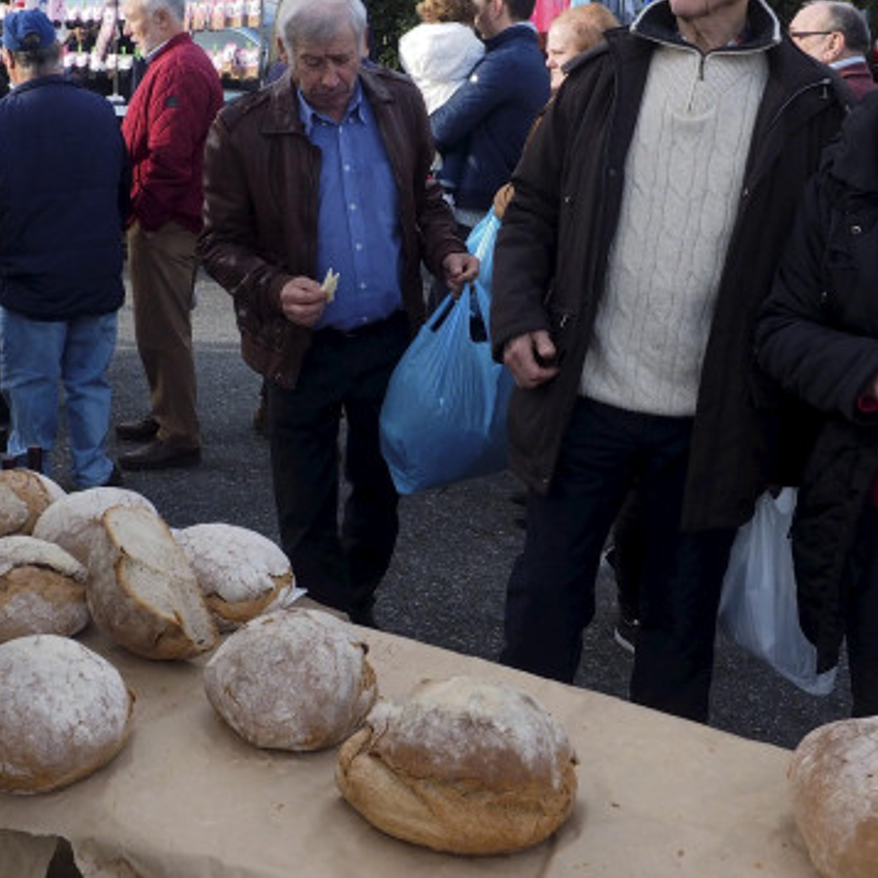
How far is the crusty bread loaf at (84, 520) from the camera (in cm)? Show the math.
Edges: (31, 534), (156, 511)
Physical span ~ 20.2 cm
Span in pixels = sqrt((156 - 31)**2 + (534 - 511)**2) = 127 px
Focal length ~ 1210 px
Distance from the camera = focal length * physical span / span in pixels = 1210 * 20.2 / 127 = 192.5 cm
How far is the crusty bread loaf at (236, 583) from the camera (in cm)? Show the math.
Edges: (196, 524), (243, 625)
Physical span ~ 16.9 cm
Span in pixels = sqrt((243 - 196)**2 + (625 - 524)**2) = 111 px
Distance from the camera = focal length * physical span / span in pixels = 1210 * 16.9 / 111 = 184.2 cm
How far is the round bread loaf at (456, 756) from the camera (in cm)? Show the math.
Edges: (335, 771), (577, 771)
Physical span ~ 26.9 cm
Span in pixels = 577 - 335 = 242 px
Distance from the camera = focal length * physical span / span in pixels = 1210 * 26.9 / 242 = 134.5 cm
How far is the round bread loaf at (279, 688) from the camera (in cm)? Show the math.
Edges: (202, 679), (377, 679)
Physical span ~ 22.1 cm
Span in pixels = 377 - 202 = 175 px
Distance from the camera = focal length * physical span / span in pixels = 1210 * 22.1 / 175 = 152.8 cm
